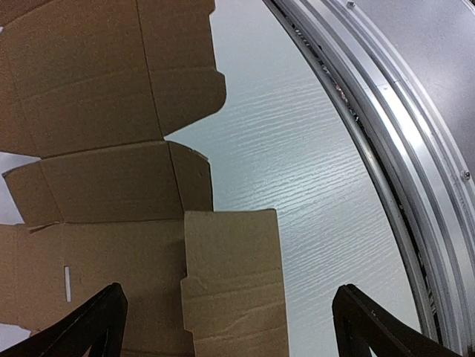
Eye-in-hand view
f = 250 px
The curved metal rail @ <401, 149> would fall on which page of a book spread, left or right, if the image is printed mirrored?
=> left
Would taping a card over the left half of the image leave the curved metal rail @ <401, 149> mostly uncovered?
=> yes
